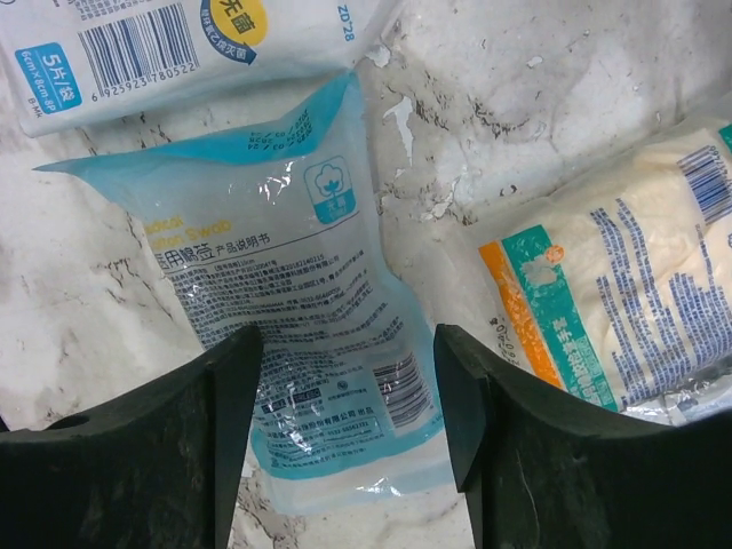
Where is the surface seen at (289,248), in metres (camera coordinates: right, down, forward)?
(-0.021, -0.008, 0.123)

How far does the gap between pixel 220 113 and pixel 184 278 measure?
0.172ft

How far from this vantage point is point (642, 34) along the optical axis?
5.45 inches

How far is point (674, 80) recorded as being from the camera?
14.4 centimetres

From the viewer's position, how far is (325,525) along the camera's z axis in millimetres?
205

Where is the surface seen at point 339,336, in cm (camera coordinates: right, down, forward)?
(-0.9, 1.8, 13.7)

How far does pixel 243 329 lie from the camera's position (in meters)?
0.135

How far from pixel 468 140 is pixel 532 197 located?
31mm

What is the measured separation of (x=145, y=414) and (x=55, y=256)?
0.355 feet

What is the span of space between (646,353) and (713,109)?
8.3cm

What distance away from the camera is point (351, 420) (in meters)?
0.153

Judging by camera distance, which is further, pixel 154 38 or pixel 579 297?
pixel 579 297

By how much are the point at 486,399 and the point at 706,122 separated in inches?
4.76

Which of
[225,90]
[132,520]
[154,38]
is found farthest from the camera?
[225,90]

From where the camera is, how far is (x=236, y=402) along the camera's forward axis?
0.114 meters

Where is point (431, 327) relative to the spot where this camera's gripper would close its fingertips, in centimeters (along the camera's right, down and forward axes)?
(3.0, 0.0, 1.3)

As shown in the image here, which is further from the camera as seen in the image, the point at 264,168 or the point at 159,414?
the point at 264,168

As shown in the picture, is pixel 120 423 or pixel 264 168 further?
pixel 264 168

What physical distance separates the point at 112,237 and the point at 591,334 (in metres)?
0.165

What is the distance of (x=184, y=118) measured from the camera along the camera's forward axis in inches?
5.48

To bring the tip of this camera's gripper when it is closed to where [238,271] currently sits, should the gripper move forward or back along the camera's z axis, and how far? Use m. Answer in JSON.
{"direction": "back", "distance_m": 0.022}

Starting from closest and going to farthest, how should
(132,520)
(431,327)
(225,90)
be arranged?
(132,520)
(225,90)
(431,327)

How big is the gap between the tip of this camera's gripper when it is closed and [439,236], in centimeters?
4.7

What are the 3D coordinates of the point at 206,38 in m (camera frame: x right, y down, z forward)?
(-0.042, -0.062, 0.116)

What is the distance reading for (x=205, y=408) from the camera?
92 millimetres

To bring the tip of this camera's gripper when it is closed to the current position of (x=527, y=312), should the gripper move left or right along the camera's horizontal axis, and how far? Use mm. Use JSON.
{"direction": "right", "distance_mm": 59}

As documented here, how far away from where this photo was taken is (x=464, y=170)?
0.494ft
